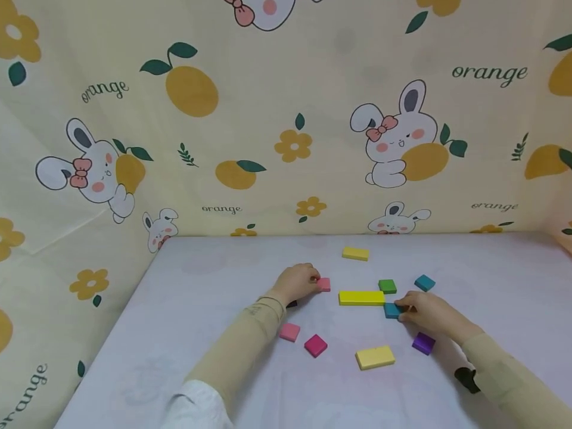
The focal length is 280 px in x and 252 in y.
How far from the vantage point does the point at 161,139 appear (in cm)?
55.3

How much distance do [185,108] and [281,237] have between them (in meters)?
0.419

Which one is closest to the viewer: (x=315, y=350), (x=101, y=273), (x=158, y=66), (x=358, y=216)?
(x=158, y=66)

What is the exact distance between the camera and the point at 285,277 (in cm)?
55.2

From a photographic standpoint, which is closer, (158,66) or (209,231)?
(158,66)

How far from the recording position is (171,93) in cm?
47.6

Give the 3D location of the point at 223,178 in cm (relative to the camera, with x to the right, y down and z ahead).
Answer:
(-13.4, -8.6, 61.0)

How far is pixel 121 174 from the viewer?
1.876 feet

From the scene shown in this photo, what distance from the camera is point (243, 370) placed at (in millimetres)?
359

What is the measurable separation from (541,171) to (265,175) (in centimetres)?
55.3

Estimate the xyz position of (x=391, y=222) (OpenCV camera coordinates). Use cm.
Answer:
(26.1, 2.2, 70.1)

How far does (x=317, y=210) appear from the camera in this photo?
674 mm

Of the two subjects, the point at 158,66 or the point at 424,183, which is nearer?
the point at 158,66

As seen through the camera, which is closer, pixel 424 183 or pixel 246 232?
pixel 424 183

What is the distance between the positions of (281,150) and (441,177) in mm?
329

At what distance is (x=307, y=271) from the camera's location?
564mm

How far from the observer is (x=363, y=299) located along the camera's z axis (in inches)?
23.04

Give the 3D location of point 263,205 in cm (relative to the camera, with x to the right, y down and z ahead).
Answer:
(-5.2, -2.3, 67.5)

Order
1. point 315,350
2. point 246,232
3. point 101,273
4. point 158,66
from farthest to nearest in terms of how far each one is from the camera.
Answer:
point 246,232
point 101,273
point 315,350
point 158,66

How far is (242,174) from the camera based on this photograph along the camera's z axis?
23.32 inches

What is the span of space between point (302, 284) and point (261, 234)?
27.0 cm

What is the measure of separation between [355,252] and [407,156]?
0.891ft

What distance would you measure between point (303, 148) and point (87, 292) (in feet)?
1.749
